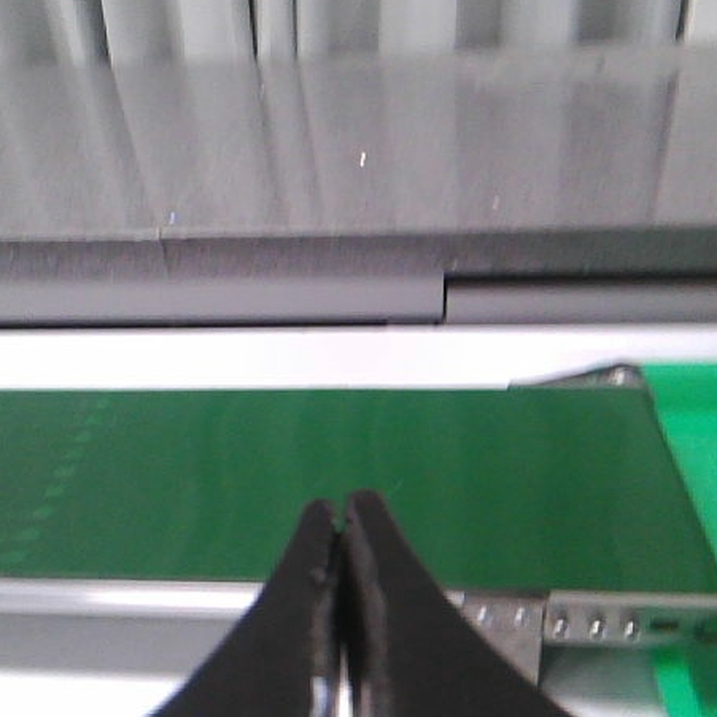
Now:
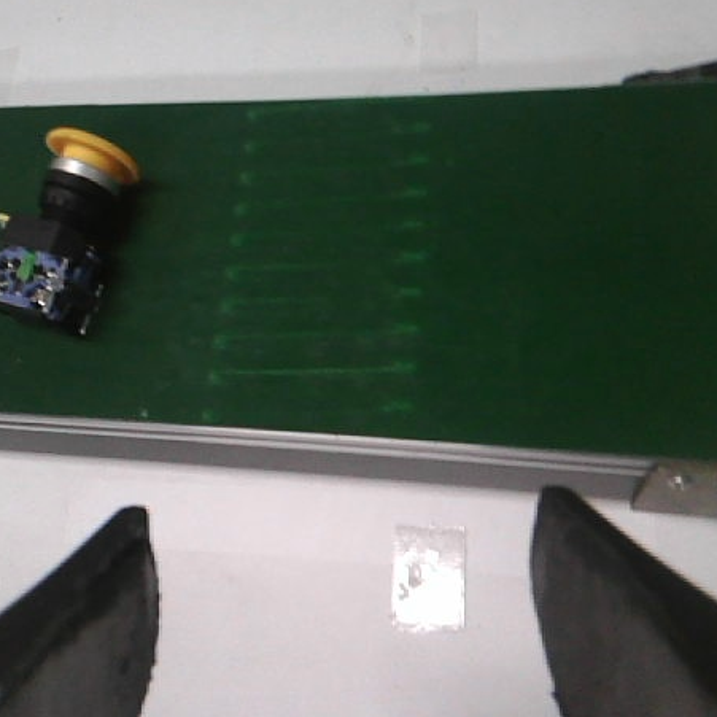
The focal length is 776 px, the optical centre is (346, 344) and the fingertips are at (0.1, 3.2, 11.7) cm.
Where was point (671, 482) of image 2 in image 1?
[479, 614]
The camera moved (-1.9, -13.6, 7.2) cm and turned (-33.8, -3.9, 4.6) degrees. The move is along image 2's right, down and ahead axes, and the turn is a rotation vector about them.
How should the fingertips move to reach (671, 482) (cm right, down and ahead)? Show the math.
Same point in image 1: (479, 614)
Lens distortion: small
With the camera's turn undone = (479, 614) rotated by (33.8, 3.9, -4.6) degrees = (535, 129)
Parallax in y = 129 - 482 = -353 px
Pixels from centre = 129 - 344 = -215 px
Depth = (focal length * move down - pixels from centre * move ahead) / parallax = (776 * (-13.6) - (-215) * 7.2) / (-353) = (-10553.6 - (-1548)) / (-353) = -9005.6 / (-353) = 25.5 cm
Right of the camera = (x - centre x) * depth / focal length = (671 - 346) * 25.5 / 776 = 10.7 cm
Down from the camera = (y - centre y) * depth / focal length = (482 - 344) * 25.5 / 776 = 4.5 cm
Offset = (right, down, depth) - fingertips = (10.7, 4.5, 25.5) - (0.1, 3.2, 11.7) = (10.6, 1.3, 13.8) cm
Would the fingertips close on that exact spot? no
